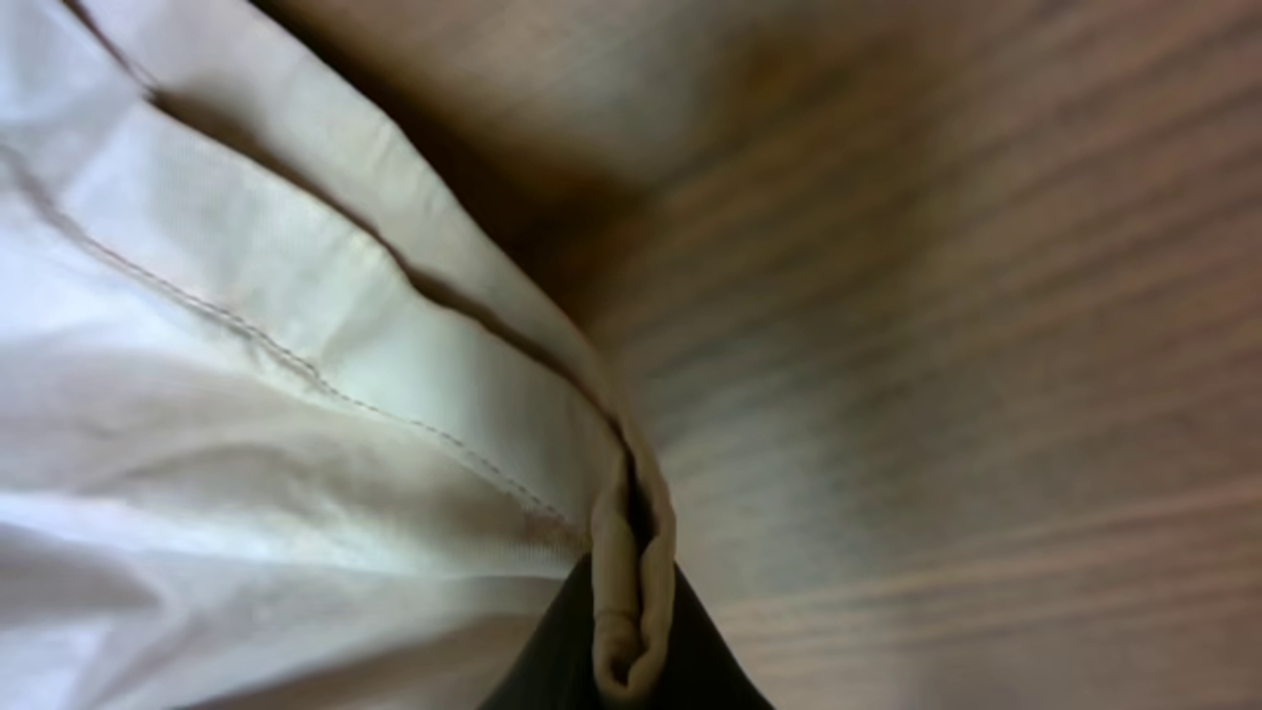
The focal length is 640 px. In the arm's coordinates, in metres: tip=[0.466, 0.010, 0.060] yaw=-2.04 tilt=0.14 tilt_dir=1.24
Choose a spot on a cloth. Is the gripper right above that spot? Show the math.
Cloth: pixel (326, 462)
Going straight down, the gripper lands at: (665, 375)
Error right in the image ≈ -0.092 m
Error up in the image ≈ -0.030 m
Image right, in the arm's axes = (cos(yaw), sin(yaw)) = (cos(-2.04), sin(-2.04)) = (-0.452, -0.892)
Image up, in the arm's axes = (-sin(yaw), cos(yaw)) = (0.892, -0.452)
Move = error right * image right + error up * image up = -0.092 * (-0.452, -0.892) + (-0.030) * (0.892, -0.452) = (0.015, 0.096) m
Target = tip + move = (0.466, 0.010) + (0.015, 0.096) = (0.481, 0.106) m
Distance to move = sqrt(0.015^2 + 0.096^2) = 0.097 m
Lined up (within 0.02 m)? 0.097 >= 0.02, so no
